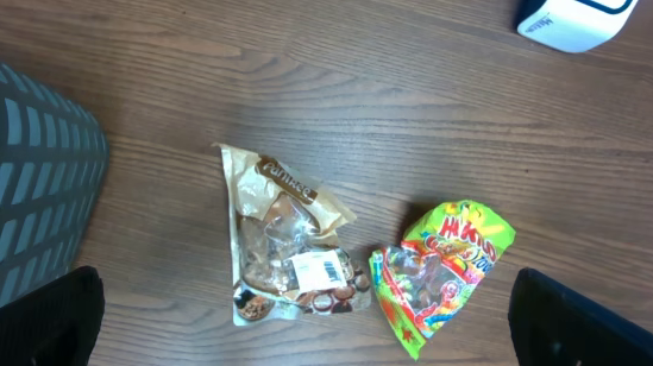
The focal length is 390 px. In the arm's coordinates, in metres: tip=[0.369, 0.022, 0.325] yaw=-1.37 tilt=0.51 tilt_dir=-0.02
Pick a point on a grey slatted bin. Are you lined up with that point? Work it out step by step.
Grey slatted bin: pixel (12, 144)
Where the gripper would land: (264, 196)
Error right in the image: about -0.143 m
Error up in the image: about 0.042 m
Image right, in the arm's axes = (cos(yaw), sin(yaw)) = (cos(-1.37), sin(-1.37)) = (0.199, -0.980)
Image up, in the arm's axes = (-sin(yaw), cos(yaw)) = (0.980, 0.199)
Move = error right * image right + error up * image up = -0.143 * (0.199, -0.980) + 0.042 * (0.980, 0.199) = (0.013, 0.148) m
Goal = tip + move = (0.369, 0.022) + (0.013, 0.148) = (0.382, 0.170) m
Length of the move = sqrt(0.013^2 + 0.148^2) = 0.149 m
Lined up (within 0.02 m)? 0.149 >= 0.02, so no
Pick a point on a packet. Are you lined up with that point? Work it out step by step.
Packet: pixel (427, 272)
Where the gripper would land: (264, 196)
Error right in the image: about 0.169 m
Error up in the image: about -0.077 m
Image right, in the arm's axes = (cos(yaw), sin(yaw)) = (cos(-1.37), sin(-1.37)) = (0.199, -0.980)
Image up, in the arm's axes = (-sin(yaw), cos(yaw)) = (0.980, 0.199)
Move = error right * image right + error up * image up = 0.169 * (0.199, -0.980) + (-0.077) * (0.980, 0.199) = (-0.042, -0.181) m
Goal = tip + move = (0.369, 0.022) + (-0.042, -0.181) = (0.327, -0.159) m
Length of the move = sqrt((-0.042)^2 + (-0.181)^2) = 0.186 m
Lined up (within 0.02 m)? 0.186 >= 0.02, so no
